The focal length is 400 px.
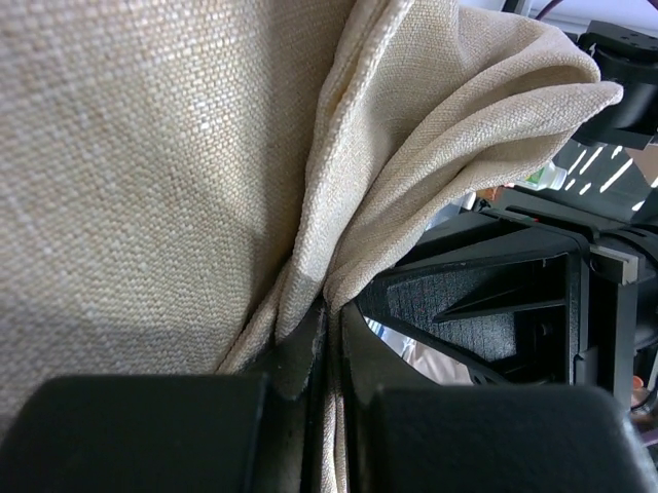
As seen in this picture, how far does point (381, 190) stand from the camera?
0.458 feet

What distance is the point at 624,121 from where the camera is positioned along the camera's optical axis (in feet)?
1.109

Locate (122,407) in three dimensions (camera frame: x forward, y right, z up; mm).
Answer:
(33, -17, -13)

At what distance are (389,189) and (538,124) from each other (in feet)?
0.166

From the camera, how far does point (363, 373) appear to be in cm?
7.8

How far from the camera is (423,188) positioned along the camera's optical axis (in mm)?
141

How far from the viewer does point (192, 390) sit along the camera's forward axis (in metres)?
0.034

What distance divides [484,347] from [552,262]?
1.69 inches

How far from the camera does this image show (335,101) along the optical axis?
106mm

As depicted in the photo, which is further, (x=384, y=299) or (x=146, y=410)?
(x=384, y=299)

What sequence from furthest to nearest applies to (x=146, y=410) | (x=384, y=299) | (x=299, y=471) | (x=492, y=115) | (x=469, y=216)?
(x=469, y=216) > (x=384, y=299) > (x=492, y=115) > (x=299, y=471) > (x=146, y=410)

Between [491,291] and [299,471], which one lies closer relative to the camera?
[299,471]

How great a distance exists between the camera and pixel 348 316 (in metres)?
0.118

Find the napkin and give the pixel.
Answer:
[154, 154]

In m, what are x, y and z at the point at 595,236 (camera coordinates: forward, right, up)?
(0.156, 0.102, 0.004)

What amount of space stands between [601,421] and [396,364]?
0.054 meters

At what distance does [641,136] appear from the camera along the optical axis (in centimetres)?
34.3

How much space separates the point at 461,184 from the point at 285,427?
11.1 cm
